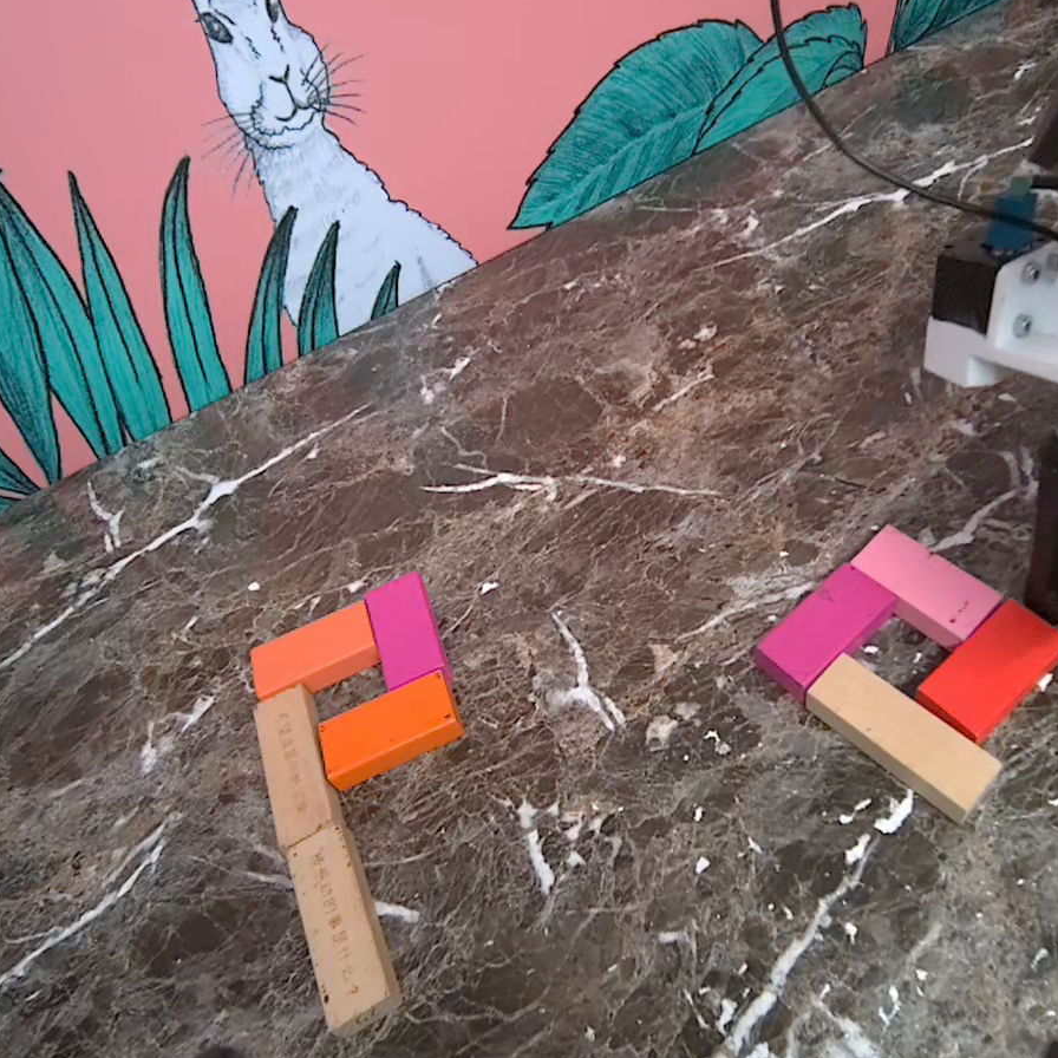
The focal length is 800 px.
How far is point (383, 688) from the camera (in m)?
0.384
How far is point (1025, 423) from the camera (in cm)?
41.3
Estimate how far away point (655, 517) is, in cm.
41.8
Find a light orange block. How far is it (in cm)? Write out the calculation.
Position in the image: (317, 661)
Opposite edges: (254, 684), (373, 631)
Size in the image = sqrt((373 - 254)^2 + (684 - 631)^2) = 130 px
Physical size: about 6.1 cm
Depth = focal length * physical size / size in the image = 800 * 6.1 / 130 = 37.5 cm
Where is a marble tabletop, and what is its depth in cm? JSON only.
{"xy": [748, 1053], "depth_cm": 27.9}
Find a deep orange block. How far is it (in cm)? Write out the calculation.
Position in the image: (393, 733)
Opposite edges: (323, 761), (455, 702)
Size in the image = sqrt((455 - 323)^2 + (761 - 702)^2) = 145 px
Physical size: about 6.2 cm
Depth = focal length * physical size / size in the image = 800 * 6.2 / 145 = 34.2 cm
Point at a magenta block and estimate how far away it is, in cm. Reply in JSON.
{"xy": [405, 629], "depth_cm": 38.4}
